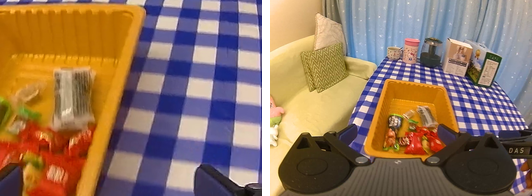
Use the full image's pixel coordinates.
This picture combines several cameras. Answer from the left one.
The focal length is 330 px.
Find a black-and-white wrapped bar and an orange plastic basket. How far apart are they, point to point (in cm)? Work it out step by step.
Black-and-white wrapped bar: at (72, 96), depth ≈ 34.8 cm
Orange plastic basket: at (62, 11), depth ≈ 39.4 cm
Gap across the image ≈ 10.6 cm
Depth gap = 39.4 - 34.8 = 4.6 cm
Distance = √(gap across the image² + depth gap²) = √(10.6² + 4.6²) = 11.6 cm
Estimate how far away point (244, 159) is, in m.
0.29
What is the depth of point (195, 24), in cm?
43.4
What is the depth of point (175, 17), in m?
0.45
